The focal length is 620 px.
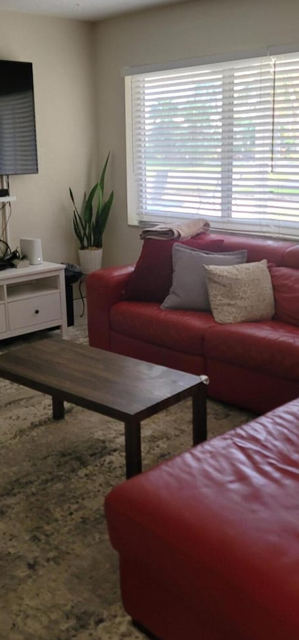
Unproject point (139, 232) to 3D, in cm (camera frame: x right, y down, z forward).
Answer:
(-8, -72, 510)

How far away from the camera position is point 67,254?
5.24 m

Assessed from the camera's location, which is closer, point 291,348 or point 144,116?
point 291,348

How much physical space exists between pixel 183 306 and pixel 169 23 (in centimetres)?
222

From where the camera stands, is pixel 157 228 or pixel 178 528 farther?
pixel 157 228

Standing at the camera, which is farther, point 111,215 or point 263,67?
point 111,215

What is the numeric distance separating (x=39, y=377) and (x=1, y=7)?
301cm

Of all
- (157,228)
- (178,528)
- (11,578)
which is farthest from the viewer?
(157,228)

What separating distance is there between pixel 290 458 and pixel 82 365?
1.15 meters

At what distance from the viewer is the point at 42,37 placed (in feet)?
15.2

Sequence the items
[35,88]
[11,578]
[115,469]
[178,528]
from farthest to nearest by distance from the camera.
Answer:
[35,88] → [115,469] → [11,578] → [178,528]

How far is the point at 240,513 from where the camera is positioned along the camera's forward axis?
161 centimetres

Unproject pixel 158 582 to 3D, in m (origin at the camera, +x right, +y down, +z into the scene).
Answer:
(0.02, 0.69, 1.70)

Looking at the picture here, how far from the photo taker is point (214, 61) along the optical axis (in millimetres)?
4166

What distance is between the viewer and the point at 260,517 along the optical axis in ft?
5.25

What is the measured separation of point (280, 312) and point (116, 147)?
2.40m

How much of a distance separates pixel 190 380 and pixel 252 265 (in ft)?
3.87

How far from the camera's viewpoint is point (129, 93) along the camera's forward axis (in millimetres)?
4887

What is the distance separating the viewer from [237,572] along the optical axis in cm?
145

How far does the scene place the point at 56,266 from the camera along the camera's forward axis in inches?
177

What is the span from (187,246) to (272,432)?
76.6 inches

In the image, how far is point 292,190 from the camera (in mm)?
3993

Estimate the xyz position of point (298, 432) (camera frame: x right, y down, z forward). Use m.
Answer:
(0.49, 0.37, 2.09)
